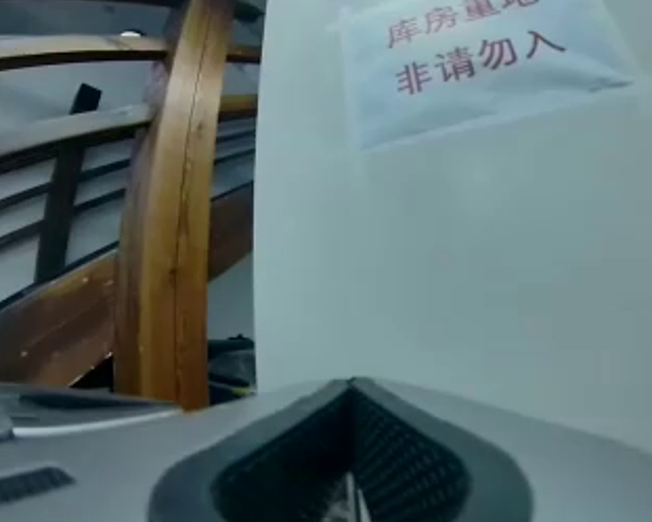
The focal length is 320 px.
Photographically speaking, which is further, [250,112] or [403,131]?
[250,112]

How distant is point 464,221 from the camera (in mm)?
263

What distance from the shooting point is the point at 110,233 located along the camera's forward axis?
1682mm

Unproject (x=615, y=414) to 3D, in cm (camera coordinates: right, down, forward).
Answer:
(22.1, 12.9, 18.2)

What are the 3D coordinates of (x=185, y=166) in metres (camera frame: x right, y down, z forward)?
(-0.308, -0.198, 0.642)

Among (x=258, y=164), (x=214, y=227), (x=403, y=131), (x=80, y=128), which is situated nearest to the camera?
(x=403, y=131)

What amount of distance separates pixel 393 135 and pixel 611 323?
0.870ft

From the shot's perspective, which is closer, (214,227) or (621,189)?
(621,189)

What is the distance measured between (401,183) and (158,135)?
0.56 meters

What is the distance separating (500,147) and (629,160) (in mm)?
116

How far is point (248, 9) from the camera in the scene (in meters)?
0.92

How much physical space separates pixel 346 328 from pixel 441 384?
10.4 cm

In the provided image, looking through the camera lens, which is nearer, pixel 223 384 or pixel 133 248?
pixel 133 248

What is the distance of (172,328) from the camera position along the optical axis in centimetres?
58.9

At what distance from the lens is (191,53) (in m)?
0.66

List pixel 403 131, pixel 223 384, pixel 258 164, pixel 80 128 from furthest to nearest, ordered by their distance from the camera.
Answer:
pixel 223 384
pixel 80 128
pixel 258 164
pixel 403 131

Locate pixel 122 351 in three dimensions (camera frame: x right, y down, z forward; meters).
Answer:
(-0.401, 0.185, 0.575)

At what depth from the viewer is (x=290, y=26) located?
41.5 cm

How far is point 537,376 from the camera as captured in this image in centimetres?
22.0

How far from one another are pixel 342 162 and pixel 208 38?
2.260ft

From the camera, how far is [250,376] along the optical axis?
106.7 cm

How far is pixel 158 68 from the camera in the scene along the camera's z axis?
66.6cm

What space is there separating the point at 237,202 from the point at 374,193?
2.369ft
